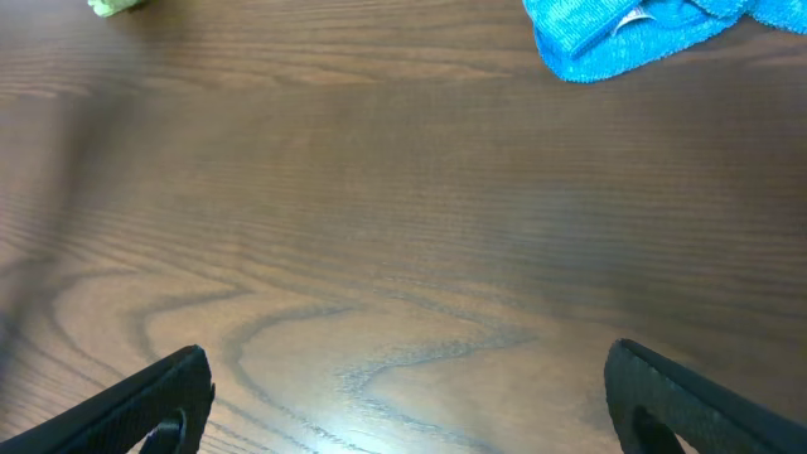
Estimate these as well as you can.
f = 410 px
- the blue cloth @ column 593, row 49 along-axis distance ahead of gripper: 0.214 metres
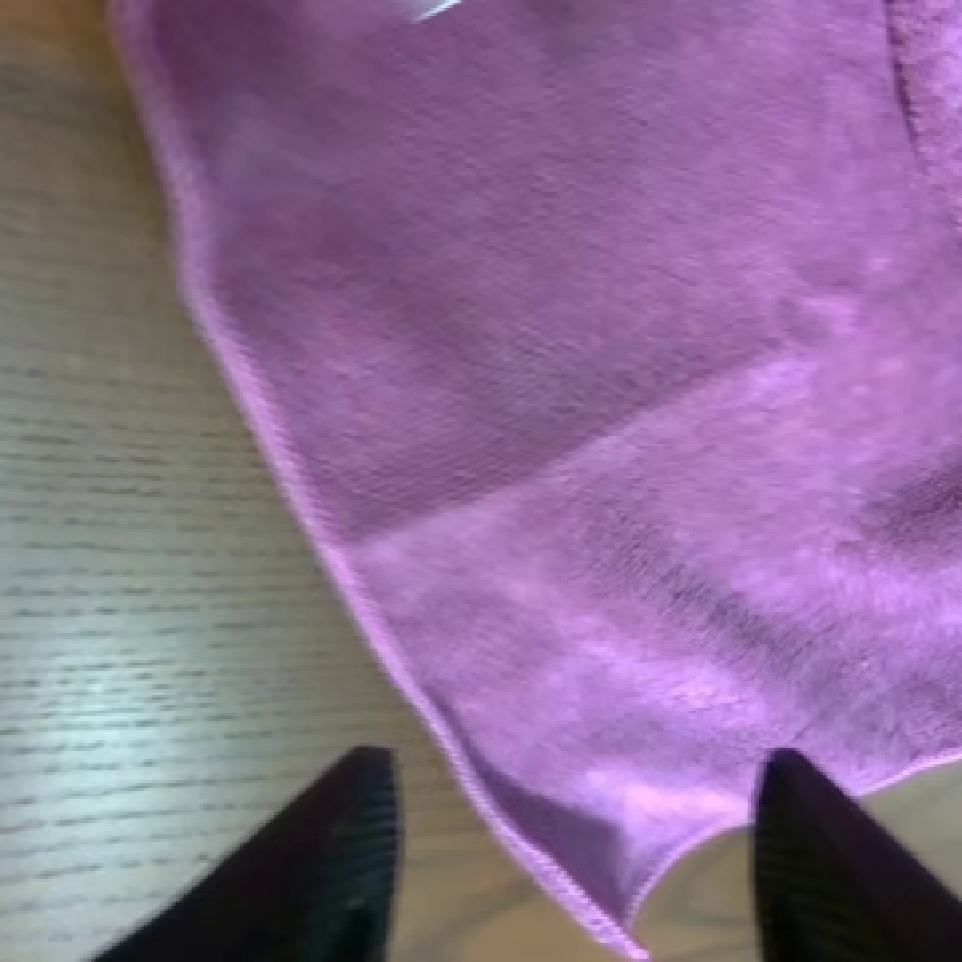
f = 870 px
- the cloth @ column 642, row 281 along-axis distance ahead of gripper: 0.130 metres
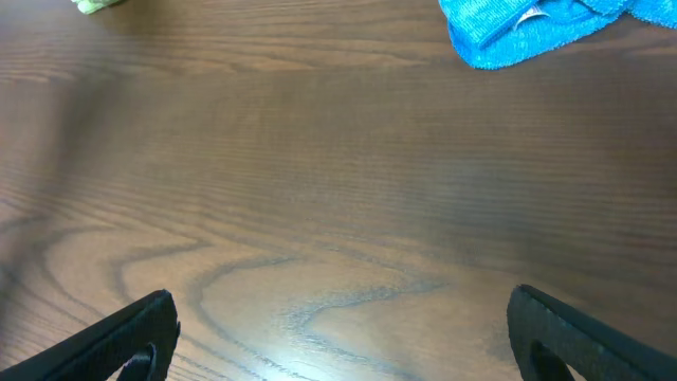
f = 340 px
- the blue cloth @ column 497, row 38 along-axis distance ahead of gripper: 0.214 metres
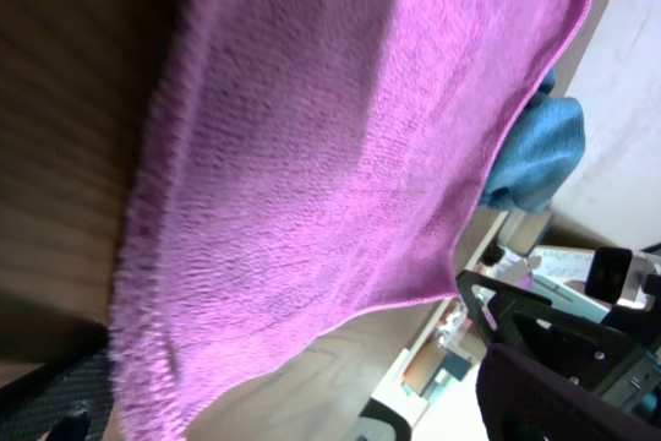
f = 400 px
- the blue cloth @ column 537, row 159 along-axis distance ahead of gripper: 0.235 metres
